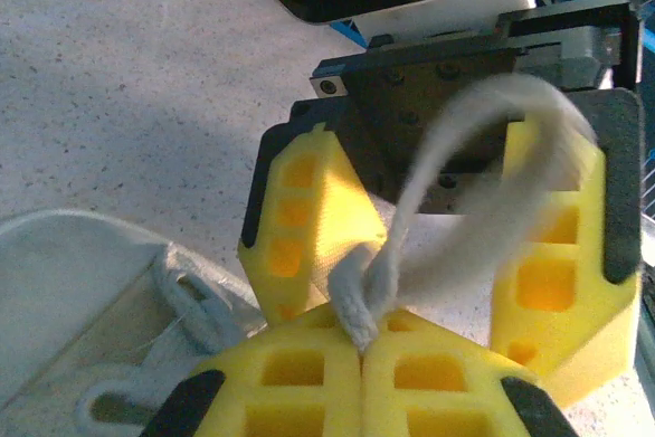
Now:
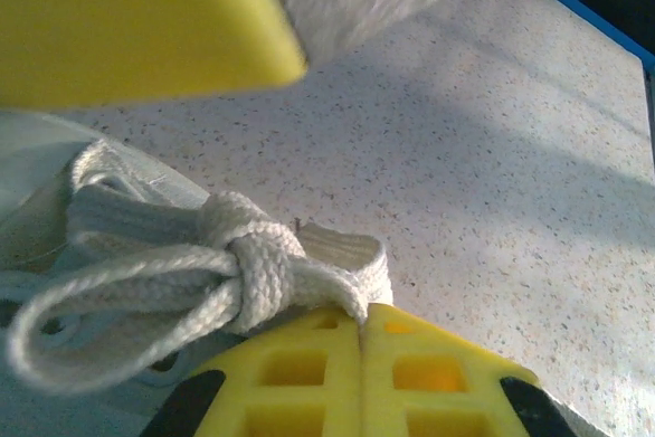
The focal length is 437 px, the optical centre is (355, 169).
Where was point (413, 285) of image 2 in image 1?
hidden
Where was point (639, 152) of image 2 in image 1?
hidden
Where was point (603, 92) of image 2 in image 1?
hidden
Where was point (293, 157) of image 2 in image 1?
hidden
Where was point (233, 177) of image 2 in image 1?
hidden
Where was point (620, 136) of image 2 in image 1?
hidden
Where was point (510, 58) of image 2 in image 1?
hidden
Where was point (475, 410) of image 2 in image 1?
on the gripper
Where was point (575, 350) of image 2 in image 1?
out of view
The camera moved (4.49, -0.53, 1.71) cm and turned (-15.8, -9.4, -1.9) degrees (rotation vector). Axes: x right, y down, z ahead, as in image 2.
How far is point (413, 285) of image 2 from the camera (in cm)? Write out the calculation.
Match in image 1: hidden, so can't triangulate
Estimated depth ≈ 21.3 cm
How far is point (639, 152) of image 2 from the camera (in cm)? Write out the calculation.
Match in image 1: hidden, so can't triangulate
Estimated depth ≈ 39.4 cm
